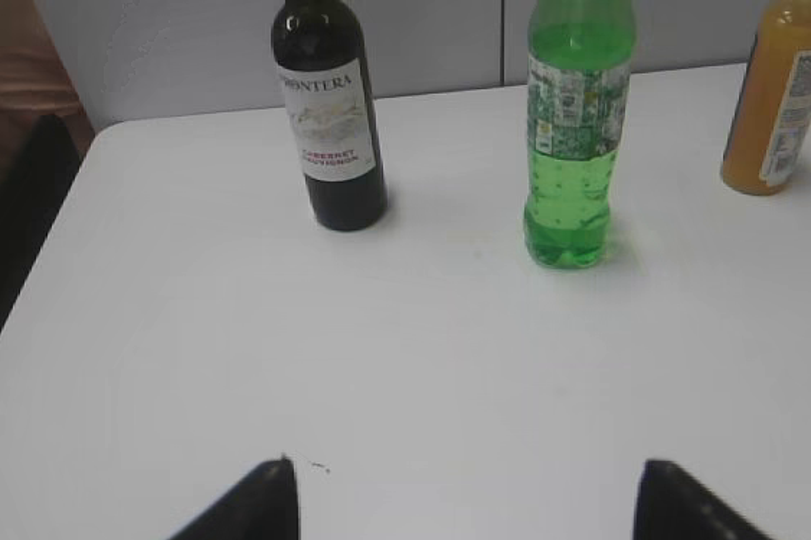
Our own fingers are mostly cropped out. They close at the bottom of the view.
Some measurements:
tool tip to the green sprite bottle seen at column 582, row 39: 12.2 inches.
